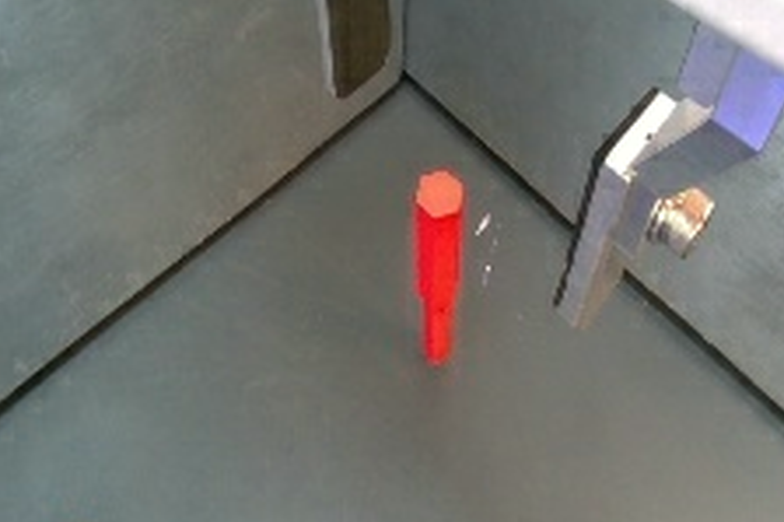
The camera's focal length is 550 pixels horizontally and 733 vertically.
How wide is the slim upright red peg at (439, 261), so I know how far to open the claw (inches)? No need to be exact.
1 in
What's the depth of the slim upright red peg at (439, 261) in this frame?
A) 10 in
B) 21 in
A) 10 in
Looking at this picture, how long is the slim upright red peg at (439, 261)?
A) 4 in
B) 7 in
A) 4 in
